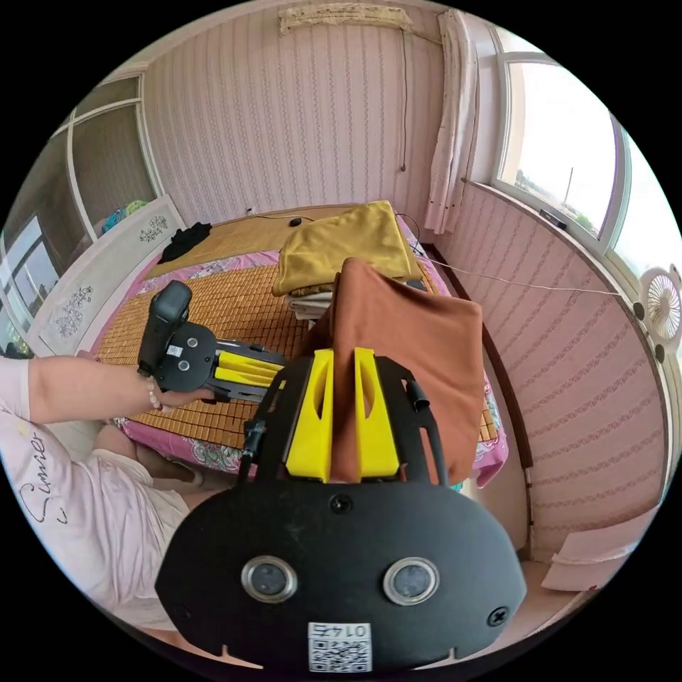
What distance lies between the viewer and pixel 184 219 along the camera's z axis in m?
1.654

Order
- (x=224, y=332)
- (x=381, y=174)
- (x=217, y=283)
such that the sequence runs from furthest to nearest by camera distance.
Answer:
(x=381, y=174) > (x=217, y=283) > (x=224, y=332)

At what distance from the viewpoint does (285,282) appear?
449 millimetres

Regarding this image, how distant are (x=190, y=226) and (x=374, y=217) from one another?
2525mm

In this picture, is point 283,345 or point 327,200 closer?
point 283,345

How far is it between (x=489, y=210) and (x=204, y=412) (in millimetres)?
1962

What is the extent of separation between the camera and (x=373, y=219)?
18.48 inches

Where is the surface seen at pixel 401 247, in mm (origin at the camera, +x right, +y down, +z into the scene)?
(154, -243, 443)

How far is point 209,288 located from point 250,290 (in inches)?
11.70

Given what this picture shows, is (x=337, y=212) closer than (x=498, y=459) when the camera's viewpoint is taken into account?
No

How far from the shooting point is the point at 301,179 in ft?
4.902

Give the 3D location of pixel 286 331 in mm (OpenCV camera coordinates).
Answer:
(-192, -55, 719)

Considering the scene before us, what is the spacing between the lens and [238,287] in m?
0.922

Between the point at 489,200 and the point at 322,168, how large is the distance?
1.452 m

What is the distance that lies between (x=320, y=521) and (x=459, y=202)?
82.87 inches

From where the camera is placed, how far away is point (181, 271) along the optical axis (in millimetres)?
1161

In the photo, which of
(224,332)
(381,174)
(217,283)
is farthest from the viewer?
(381,174)

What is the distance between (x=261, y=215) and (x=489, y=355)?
241.7 centimetres

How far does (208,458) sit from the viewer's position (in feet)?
1.565

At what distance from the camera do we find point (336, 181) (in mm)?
1521

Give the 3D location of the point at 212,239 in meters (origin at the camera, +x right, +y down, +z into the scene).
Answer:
(-1.170, -0.988, 1.465)

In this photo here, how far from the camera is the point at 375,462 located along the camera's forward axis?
0.060 m
